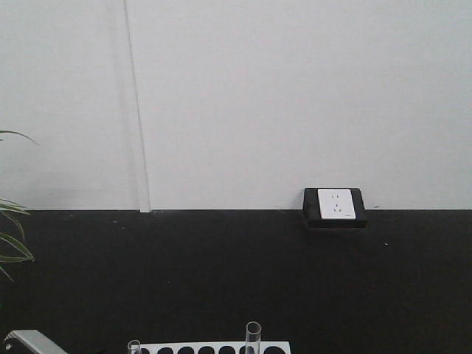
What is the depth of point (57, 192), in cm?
99.6
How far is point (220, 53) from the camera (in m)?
0.834
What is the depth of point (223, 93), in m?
0.876
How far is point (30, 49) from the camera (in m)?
0.832
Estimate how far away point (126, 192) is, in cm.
98.8
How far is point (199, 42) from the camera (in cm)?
82.3
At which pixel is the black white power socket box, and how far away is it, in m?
(323, 208), 0.925 m
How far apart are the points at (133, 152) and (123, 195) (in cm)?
13.9
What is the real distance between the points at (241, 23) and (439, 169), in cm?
63.1
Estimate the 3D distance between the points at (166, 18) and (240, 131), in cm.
30.9
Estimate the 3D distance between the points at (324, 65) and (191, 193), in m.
0.471
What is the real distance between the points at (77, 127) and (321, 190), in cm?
65.0
